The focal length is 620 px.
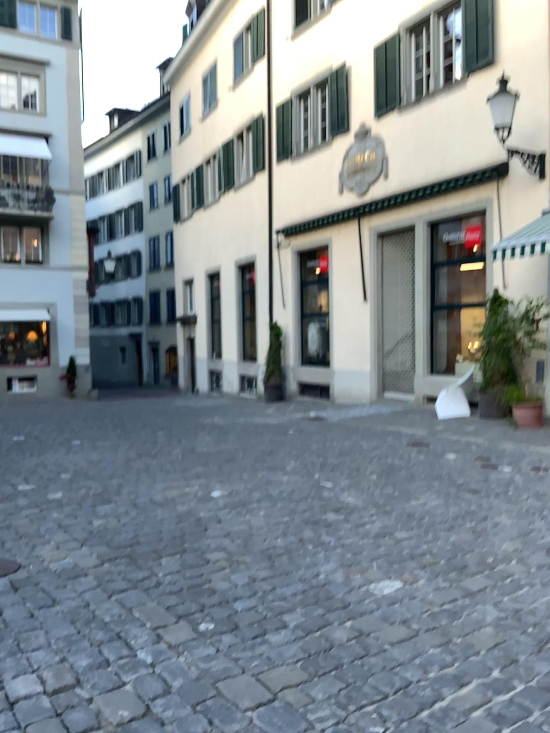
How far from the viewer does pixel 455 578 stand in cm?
330

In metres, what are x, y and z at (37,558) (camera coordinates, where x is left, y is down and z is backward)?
(1.37, 1.16, -3.57)

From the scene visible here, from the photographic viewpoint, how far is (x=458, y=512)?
4461 mm

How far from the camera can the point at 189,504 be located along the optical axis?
186 inches

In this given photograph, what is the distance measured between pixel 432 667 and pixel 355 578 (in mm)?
883

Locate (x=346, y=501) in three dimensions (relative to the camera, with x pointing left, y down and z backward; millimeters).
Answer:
(-564, 1105, -4777)

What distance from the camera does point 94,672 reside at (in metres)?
2.36

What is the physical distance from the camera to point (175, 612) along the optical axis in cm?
288

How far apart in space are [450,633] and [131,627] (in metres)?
1.40

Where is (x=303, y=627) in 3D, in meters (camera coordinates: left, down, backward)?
(-0.13, 1.20, -2.74)

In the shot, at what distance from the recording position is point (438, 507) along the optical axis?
181 inches

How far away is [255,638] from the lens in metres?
2.64

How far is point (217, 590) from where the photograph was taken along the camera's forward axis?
10.3 feet

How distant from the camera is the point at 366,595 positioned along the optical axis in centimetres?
308
